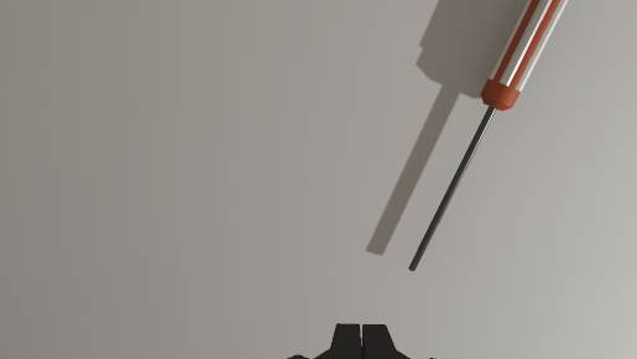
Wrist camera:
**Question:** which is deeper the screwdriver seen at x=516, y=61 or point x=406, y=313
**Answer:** point x=406, y=313

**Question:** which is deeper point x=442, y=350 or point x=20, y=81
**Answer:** point x=442, y=350

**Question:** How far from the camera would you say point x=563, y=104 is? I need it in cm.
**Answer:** 20.8

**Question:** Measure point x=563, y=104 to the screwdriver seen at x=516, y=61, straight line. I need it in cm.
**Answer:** 3.7

